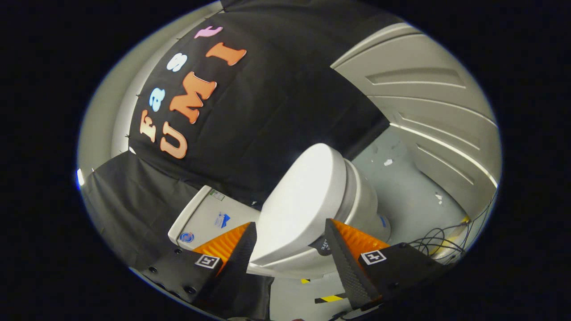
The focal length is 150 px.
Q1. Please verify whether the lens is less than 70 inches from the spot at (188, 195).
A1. yes

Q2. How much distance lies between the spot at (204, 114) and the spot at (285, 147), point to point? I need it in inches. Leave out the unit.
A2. 27.5

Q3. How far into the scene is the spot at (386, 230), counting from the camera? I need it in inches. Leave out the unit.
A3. 16.6

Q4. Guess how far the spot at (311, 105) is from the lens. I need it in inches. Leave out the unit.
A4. 34.8

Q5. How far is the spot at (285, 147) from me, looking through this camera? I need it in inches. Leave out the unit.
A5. 42.0

